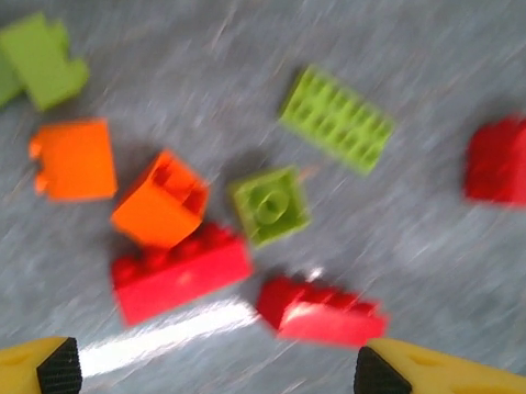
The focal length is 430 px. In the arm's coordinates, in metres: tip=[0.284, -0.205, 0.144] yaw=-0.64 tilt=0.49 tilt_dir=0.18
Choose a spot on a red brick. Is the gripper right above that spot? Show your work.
Red brick: pixel (179, 269)
Spot straight below the gripper: (136, 250)
Offset right in the picture ≈ 0.016 m
Offset up in the picture ≈ -0.007 m
Picture right, in the arm's axes = (cos(yaw), sin(yaw)) = (cos(-0.64), sin(-0.64)) = (0.802, -0.597)
Picture up, in the arm's axes = (-sin(yaw), cos(yaw)) = (0.597, 0.802)
Move = offset right · picture right + offset up · picture up = 0.016 · (0.802, -0.597) + (-0.007) · (0.597, 0.802) = (0.009, -0.015) m
Goal = tip + move = (0.284, -0.205) + (0.009, -0.015) = (0.293, -0.220) m
Length of the move = √(0.009² + (-0.015)²) = 0.017 m
Lined up (within 0.02 m)? 0.017 < 0.02, so yes
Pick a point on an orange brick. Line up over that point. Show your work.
Orange brick: pixel (157, 201)
Spot straight below the gripper: (136, 250)
Offset right in the picture ≈ 0.008 m
Offset up in the picture ≈ 0.025 m
Picture right, in the arm's axes = (cos(yaw), sin(yaw)) = (cos(-0.64), sin(-0.64)) = (0.802, -0.597)
Picture up, in the arm's axes = (-sin(yaw), cos(yaw)) = (0.597, 0.802)
Move = offset right · picture right + offset up · picture up = 0.008 · (0.802, -0.597) + 0.025 · (0.597, 0.802) = (0.021, 0.015) m
Goal = tip + move = (0.284, -0.205) + (0.021, 0.015) = (0.305, -0.190) m
Length of the move = √(0.021² + 0.015²) = 0.026 m
Lined up before moving (within 0.02 m)? 0.026 ≥ 0.02, so no
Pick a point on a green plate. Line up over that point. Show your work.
Green plate: pixel (336, 119)
Spot straight below the gripper: (136, 250)
Offset right in the picture ≈ 0.110 m
Offset up in the picture ≈ 0.062 m
Picture right, in the arm's axes = (cos(yaw), sin(yaw)) = (cos(-0.64), sin(-0.64)) = (0.802, -0.597)
Picture up, in the arm's axes = (-sin(yaw), cos(yaw)) = (0.597, 0.802)
Move = offset right · picture right + offset up · picture up = 0.110 · (0.802, -0.597) + 0.062 · (0.597, 0.802) = (0.125, -0.016) m
Goal = tip + move = (0.284, -0.205) + (0.125, -0.016) = (0.409, -0.221) m
Length of the move = √(0.125² + (-0.016)²) = 0.126 m
Lined up before moving (within 0.02 m)? 0.126 ≥ 0.02, so no
